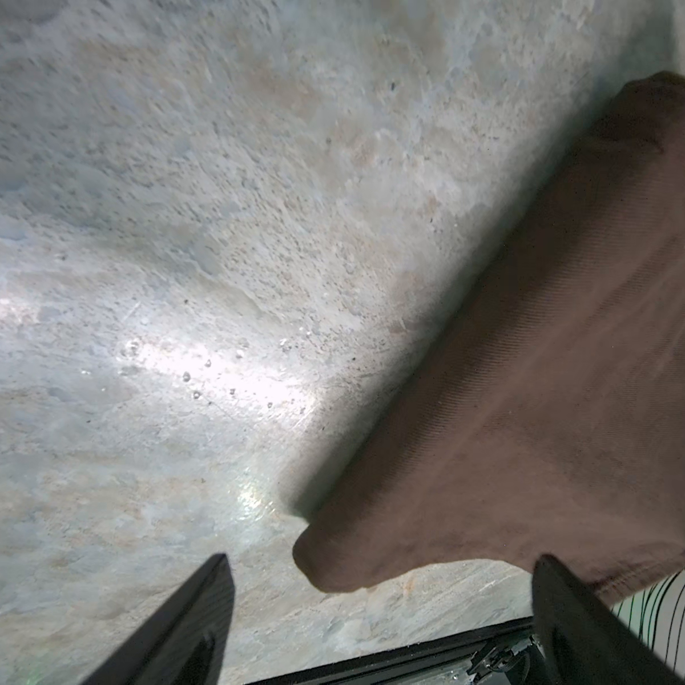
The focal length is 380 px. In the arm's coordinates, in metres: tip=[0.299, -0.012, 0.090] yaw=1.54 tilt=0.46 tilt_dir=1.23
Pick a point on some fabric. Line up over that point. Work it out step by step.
Fabric: at (563, 436)
Spot straight below the gripper: (288, 371)
Gap right in the picture ≈ 0.161 m
Gap up in the picture ≈ -0.085 m
Picture right, in the arm's axes = (cos(yaw), sin(yaw)) = (cos(1.54), sin(1.54)) = (0.031, 1.000)
Picture up, in the arm's axes = (-sin(yaw), cos(yaw)) = (-1.000, 0.031)
Move = gap right × picture right + gap up × picture up = 0.161 × (0.031, 1.000) + (-0.085) × (-1.000, 0.031) = (0.090, 0.158) m
Goal = tip + move = (0.299, -0.012) + (0.090, 0.158) = (0.389, 0.146) m
Distance to move = √(0.090² + 0.158²) = 0.182 m
Already lined up (within 0.02 m)? 0.182 ≥ 0.02, so no
